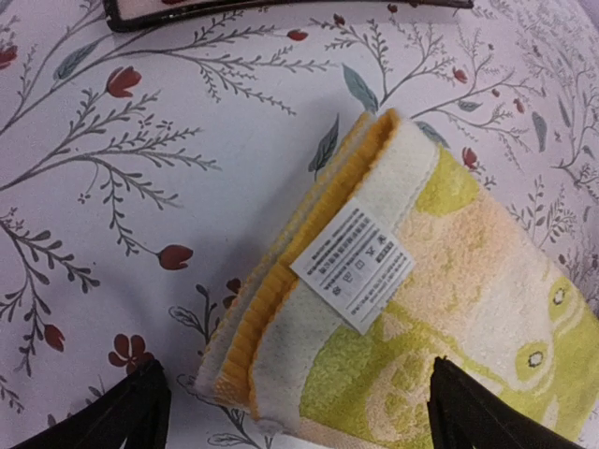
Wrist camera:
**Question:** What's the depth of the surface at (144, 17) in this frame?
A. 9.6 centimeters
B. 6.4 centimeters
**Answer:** A. 9.6 centimeters

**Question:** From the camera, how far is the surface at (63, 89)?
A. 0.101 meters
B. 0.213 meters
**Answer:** A. 0.101 meters

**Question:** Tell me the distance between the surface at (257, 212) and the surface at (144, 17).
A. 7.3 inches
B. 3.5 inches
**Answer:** B. 3.5 inches

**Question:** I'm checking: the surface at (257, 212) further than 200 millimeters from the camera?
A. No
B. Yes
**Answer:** A. No

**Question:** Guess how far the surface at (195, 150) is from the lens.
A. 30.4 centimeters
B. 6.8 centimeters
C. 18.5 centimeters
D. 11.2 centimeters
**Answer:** D. 11.2 centimeters

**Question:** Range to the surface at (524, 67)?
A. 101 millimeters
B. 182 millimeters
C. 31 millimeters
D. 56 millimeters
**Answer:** B. 182 millimeters

